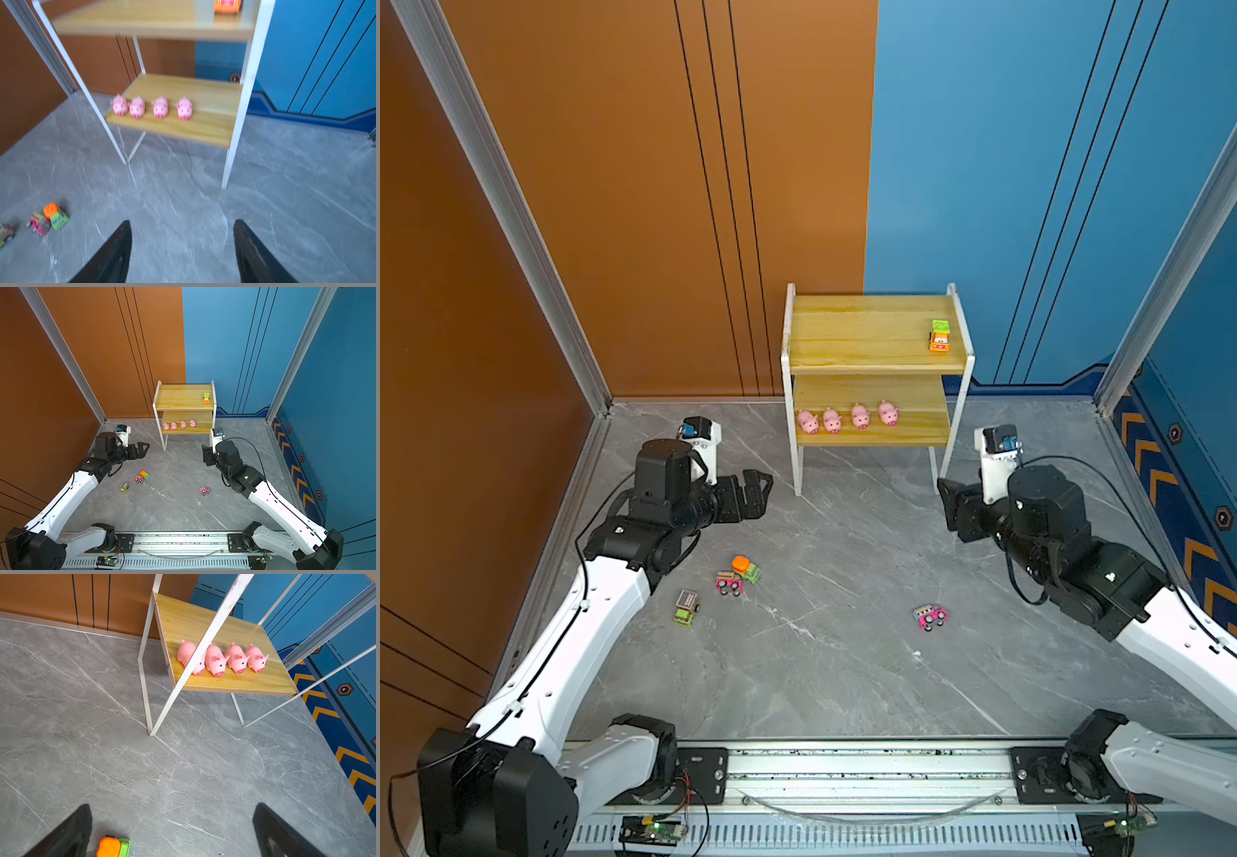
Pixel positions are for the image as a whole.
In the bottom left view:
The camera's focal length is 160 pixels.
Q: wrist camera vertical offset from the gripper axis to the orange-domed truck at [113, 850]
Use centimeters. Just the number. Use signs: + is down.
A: 16.7
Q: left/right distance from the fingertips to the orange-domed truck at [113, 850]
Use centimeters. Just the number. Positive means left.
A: 8.2
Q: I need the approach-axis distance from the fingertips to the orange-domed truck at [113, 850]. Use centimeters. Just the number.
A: 6.8
